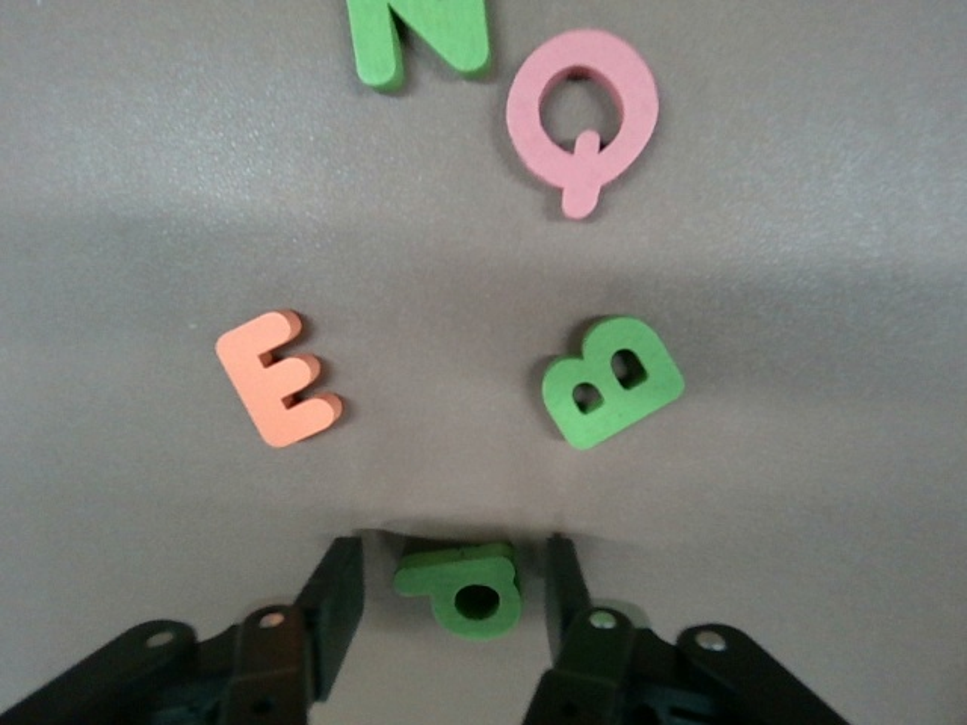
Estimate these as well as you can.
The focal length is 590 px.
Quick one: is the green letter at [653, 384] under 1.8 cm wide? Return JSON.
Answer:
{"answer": false}
